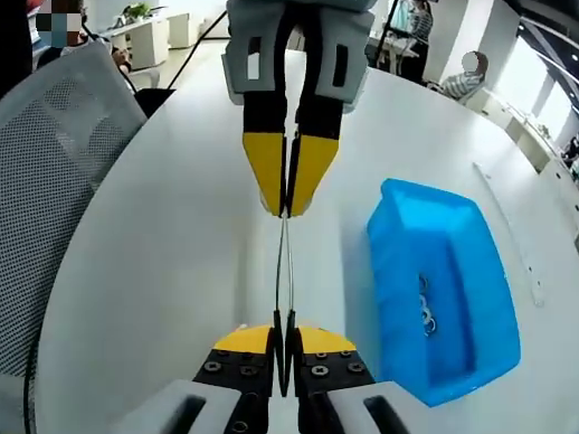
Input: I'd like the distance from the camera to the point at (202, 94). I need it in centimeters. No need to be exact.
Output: About 34 cm.
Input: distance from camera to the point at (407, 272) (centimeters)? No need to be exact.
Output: Roughly 13 cm from the viewpoint.
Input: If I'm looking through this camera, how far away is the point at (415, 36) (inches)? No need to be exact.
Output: The point at (415, 36) sits about 46 in away.
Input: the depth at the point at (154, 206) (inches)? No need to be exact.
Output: Looks like 8 in.
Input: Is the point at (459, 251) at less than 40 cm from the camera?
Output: yes
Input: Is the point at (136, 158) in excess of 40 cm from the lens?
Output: no
